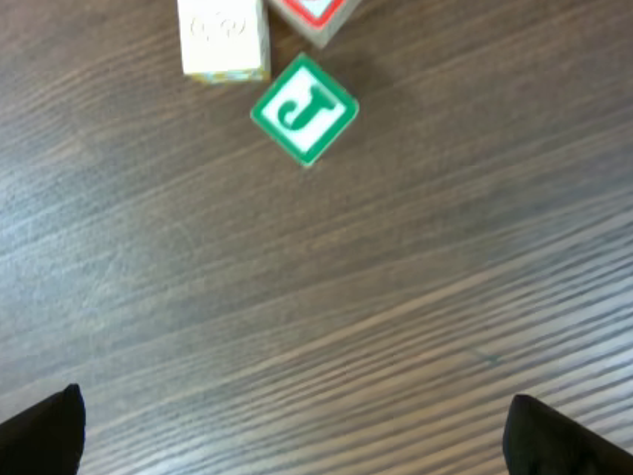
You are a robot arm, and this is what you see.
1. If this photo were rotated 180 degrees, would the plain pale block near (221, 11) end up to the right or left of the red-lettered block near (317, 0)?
Right
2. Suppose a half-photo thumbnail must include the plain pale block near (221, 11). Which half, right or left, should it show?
Left
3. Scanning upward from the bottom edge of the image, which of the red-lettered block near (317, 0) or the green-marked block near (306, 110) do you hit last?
The red-lettered block
